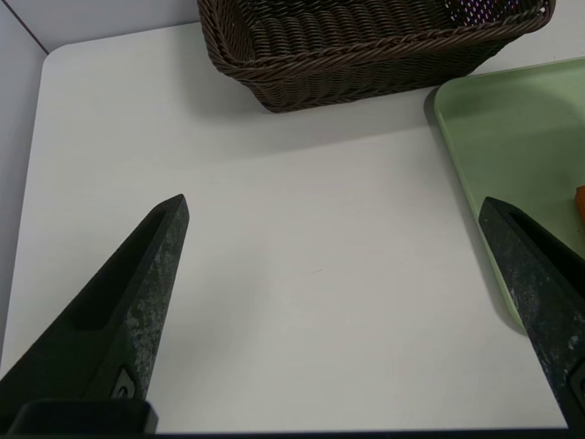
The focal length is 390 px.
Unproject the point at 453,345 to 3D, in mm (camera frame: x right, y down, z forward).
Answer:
(129, 101, 308)

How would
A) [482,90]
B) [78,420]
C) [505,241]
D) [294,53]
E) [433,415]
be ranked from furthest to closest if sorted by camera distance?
[294,53], [482,90], [433,415], [505,241], [78,420]

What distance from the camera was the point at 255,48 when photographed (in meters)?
0.444

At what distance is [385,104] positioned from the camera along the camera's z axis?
0.412m

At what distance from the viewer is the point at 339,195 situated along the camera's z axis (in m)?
0.373

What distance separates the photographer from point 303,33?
1.477 feet

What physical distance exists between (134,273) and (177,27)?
18.93 inches

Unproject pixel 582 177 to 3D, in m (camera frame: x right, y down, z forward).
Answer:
(0.272, -0.039, 0.355)

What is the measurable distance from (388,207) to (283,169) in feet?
0.357

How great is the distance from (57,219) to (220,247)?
16.9cm

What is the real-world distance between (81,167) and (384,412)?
37.2 centimetres

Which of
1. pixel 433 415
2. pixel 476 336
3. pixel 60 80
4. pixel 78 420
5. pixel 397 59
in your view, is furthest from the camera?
pixel 60 80

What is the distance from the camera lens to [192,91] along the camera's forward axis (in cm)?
44.4

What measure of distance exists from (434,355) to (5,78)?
20.05 inches

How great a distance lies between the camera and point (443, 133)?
38.2 cm

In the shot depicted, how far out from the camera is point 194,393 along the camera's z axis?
31.3 cm

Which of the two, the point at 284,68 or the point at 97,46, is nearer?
the point at 284,68

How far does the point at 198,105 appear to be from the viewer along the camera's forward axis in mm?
434

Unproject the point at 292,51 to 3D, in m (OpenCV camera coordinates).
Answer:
(0.000, -0.188, 0.440)

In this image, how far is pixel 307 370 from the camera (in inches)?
12.27

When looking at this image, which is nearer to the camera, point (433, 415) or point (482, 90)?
point (433, 415)

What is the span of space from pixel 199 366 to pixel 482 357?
0.227 m

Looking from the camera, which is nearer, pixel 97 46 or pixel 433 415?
pixel 433 415
